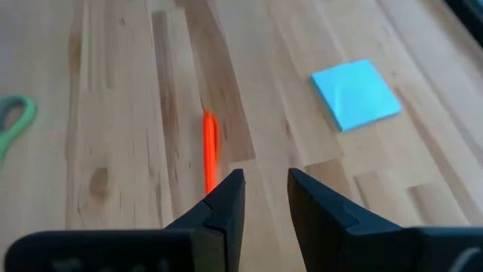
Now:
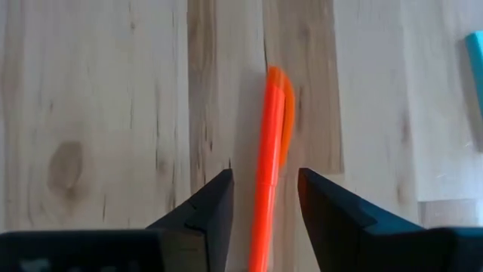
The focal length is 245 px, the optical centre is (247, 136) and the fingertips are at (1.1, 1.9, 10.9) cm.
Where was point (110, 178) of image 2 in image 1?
[124, 183]
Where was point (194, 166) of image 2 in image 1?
[169, 167]
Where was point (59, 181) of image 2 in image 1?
[95, 190]
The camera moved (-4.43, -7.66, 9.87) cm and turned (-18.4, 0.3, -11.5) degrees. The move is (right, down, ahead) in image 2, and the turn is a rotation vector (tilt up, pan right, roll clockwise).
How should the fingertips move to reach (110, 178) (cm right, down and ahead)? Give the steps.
Same point in image 1: (124, 183)
Lens distortion: small
Corrected for the turn = (124, 183) rotated by (18.4, -0.3, 11.5) degrees = (123, 78)
Shift in y = 78 - 178 = -100 px
Pixels from centre = 78 - 136 = -58 px
Depth = (focal length · move down - pixels from centre · move ahead) / shift = (245 · (-7.66) - (-58) · 9.87) / (-100) = (-1876.7 - (-572.46)) / (-100) = -1304.24 / (-100) = 13.0 cm
Right of the camera = (x - centre x) · depth / focal length = (110 - 247) · 13.0 / 245 = -7.3 cm
Down from the camera = (y - centre y) · depth / focal length = (178 - 136) · 13.0 / 245 = 2.2 cm
From the fingertips = (right, down, depth) - fingertips = (-7.3, 2.2, 13.0) - (1.1, 1.9, 10.9) = (-8.4, 0.3, 2.1) cm
Between the fingers? no
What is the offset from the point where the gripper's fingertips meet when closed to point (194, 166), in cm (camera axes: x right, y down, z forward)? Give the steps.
Same point in image 1: (169, 167)
Lens distortion: small
Corrected for the turn = (169, 167) rotated by (18.4, -0.3, 11.5) degrees = (169, 71)
Shift in y = 71 - 166 = -95 px
Pixels from centre = 71 - 136 = -65 px
Depth = (focal length · move down - pixels from centre · move ahead) / shift = (245 · (-7.66) - (-65) · 9.87) / (-95) = (-1876.7 - (-641.55)) / (-95) = -1235.15 / (-95) = 13.0 cm
Right of the camera = (x - centre x) · depth / focal length = (194 - 247) · 13.0 / 245 = -2.8 cm
Down from the camera = (y - centre y) · depth / focal length = (166 - 136) · 13.0 / 245 = 1.6 cm
From the fingertips = (right, down, depth) - fingertips = (-2.8, 1.6, 13.0) - (1.1, 1.9, 10.9) = (-3.9, -0.3, 2.1) cm
Between the fingers? no
